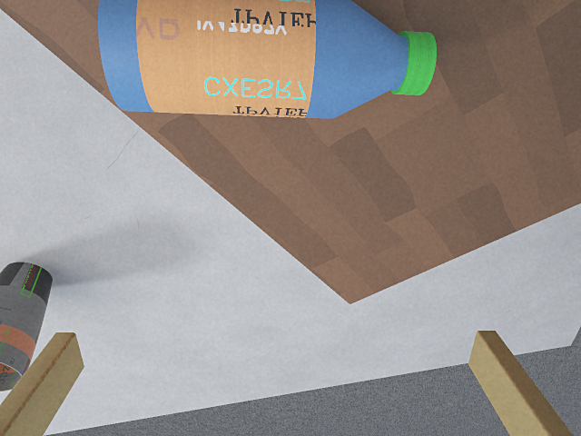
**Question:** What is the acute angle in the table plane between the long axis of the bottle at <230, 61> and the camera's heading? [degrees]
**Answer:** 82

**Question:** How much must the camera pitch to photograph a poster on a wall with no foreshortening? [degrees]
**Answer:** 46

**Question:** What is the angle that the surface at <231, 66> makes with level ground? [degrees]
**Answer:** 12

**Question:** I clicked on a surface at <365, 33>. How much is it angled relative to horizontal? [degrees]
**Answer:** 56

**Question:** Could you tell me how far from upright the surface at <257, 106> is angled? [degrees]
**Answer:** 60

